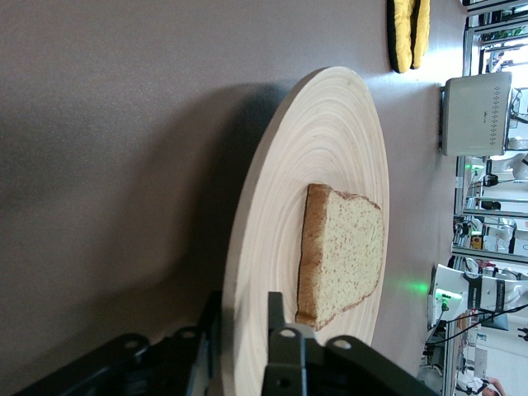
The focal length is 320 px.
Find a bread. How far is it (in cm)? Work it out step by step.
Location: (343, 234)
Edge pixels: (337, 313), (347, 193)
Apparent size = sqrt((347 - 337)^2 + (313 - 193)^2) = 120 px
Real size: about 10.7 cm
Distance = focal length * real size / apparent size = 320 * 10.7 / 120 = 28.5 cm
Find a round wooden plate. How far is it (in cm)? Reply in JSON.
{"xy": [323, 136], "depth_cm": 24.9}
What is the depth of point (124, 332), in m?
0.16
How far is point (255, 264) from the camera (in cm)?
18.7
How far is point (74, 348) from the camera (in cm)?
14.0
